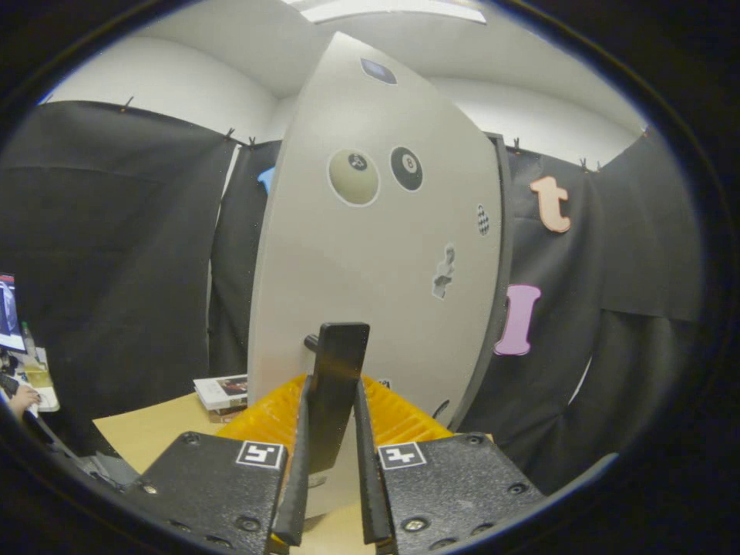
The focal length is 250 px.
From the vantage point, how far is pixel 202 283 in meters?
1.04

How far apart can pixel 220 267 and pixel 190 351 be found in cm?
55.0

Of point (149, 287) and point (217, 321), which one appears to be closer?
point (149, 287)

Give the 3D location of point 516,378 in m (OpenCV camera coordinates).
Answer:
(0.622, 0.462, 0.801)

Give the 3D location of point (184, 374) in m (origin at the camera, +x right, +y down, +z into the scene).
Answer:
(-0.956, 0.601, 0.941)

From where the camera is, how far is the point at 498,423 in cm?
79.3

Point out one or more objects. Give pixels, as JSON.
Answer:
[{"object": "small bottle", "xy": [29, 339]}, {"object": "light wooden tabletop", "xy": [154, 432]}, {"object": "dark upright handle", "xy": [339, 351]}, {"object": "shoe cabinet door", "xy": [370, 263]}, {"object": "dark strip", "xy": [502, 253]}]

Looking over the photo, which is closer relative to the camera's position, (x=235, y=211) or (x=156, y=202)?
(x=156, y=202)

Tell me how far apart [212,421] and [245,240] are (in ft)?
3.05

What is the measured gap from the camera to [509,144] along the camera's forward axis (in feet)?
2.80

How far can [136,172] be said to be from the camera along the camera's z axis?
62.0cm

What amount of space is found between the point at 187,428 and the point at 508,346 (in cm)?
119.6

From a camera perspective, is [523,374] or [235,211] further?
[235,211]

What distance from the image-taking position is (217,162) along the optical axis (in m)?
0.99

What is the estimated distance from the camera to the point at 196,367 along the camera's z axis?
1005 millimetres

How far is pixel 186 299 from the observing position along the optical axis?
0.97 metres

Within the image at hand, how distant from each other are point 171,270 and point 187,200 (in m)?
0.40

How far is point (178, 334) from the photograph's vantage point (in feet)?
3.04
